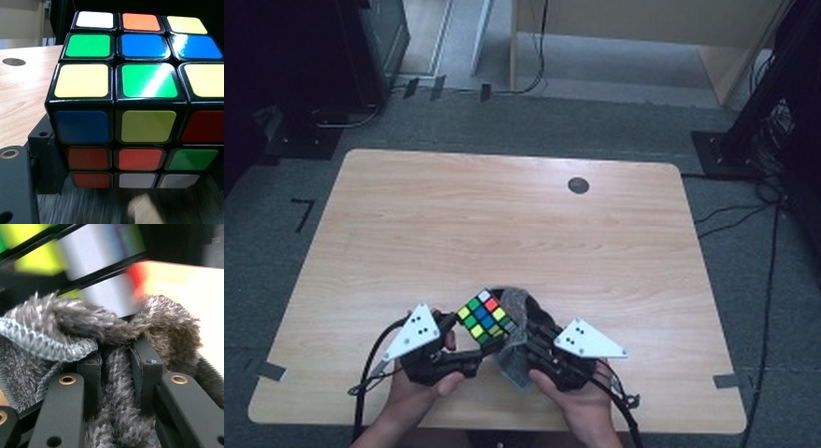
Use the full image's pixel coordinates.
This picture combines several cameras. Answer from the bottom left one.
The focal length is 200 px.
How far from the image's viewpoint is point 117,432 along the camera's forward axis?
2.92 inches

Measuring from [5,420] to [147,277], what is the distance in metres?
0.51

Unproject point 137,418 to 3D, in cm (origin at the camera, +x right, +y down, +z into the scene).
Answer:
(0.9, 3.0, 7.6)

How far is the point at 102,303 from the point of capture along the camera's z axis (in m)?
0.09

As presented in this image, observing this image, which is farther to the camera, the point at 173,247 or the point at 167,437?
the point at 173,247

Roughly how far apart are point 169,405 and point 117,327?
0.03 metres

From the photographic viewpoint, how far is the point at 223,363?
237 millimetres

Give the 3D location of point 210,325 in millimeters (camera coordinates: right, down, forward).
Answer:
(141, -16, 305)

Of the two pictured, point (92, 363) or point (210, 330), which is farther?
point (210, 330)

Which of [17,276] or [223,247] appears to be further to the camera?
[223,247]

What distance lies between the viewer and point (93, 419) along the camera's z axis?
74 mm

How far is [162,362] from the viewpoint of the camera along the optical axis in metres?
0.07

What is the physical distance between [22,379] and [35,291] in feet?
0.13

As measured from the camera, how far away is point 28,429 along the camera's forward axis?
63mm

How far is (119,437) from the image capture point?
7.3 cm

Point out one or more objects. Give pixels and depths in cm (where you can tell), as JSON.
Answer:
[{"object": "bunched grey fluffy cloth", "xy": [84, 330], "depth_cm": 7.3}, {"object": "cube", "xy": [103, 252]}]

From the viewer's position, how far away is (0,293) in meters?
0.07

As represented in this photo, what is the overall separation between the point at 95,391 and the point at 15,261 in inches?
2.23
